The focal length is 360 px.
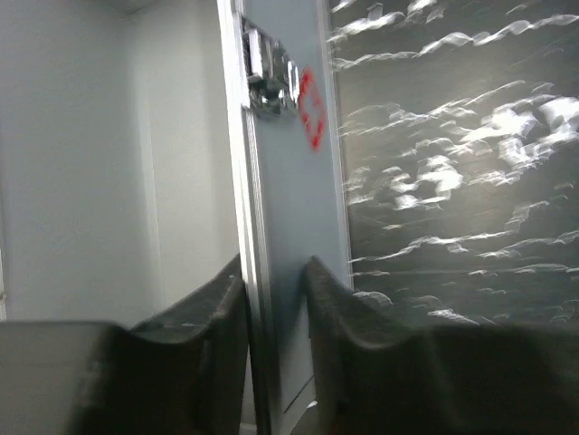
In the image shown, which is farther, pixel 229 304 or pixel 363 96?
pixel 363 96

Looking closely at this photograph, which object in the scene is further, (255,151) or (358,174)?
(358,174)

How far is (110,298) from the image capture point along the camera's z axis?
0.24 metres

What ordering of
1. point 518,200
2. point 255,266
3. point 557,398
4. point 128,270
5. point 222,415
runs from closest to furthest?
point 557,398 < point 222,415 < point 255,266 < point 518,200 < point 128,270

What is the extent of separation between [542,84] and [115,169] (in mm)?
296

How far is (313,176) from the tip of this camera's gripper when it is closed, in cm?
5.1

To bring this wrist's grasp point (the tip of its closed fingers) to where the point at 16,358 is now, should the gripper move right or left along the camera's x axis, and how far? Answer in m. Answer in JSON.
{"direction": "left", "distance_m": 0.023}

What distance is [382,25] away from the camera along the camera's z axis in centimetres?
24.6

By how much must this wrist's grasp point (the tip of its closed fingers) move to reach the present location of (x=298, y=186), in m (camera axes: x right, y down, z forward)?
(0.008, -0.033, 0.005)

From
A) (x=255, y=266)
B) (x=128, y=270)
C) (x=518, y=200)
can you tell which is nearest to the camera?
(x=255, y=266)

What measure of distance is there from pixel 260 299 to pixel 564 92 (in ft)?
0.80

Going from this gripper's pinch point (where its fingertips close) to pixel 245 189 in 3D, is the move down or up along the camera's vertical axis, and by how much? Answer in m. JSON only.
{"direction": "up", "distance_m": 0.029}

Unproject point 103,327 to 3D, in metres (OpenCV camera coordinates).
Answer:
(-0.018, 0.011, 0.035)

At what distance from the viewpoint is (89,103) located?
0.791 feet

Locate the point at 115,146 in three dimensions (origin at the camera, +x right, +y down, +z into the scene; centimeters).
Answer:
(-12.1, -5.3, 25.5)

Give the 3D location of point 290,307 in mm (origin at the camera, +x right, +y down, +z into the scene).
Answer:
(3, 34, 138)

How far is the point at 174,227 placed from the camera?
265 mm

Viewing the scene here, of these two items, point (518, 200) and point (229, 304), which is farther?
point (518, 200)

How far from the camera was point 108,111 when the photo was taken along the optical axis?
253 mm

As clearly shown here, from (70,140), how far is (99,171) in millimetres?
27

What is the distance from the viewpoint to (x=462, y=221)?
239 millimetres

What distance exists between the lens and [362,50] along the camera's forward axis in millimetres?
249

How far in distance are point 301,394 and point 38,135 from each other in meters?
0.21

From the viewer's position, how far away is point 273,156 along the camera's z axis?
134 millimetres

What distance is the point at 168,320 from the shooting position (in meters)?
0.08

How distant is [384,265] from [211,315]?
0.18 m

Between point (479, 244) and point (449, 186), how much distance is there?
0.143ft
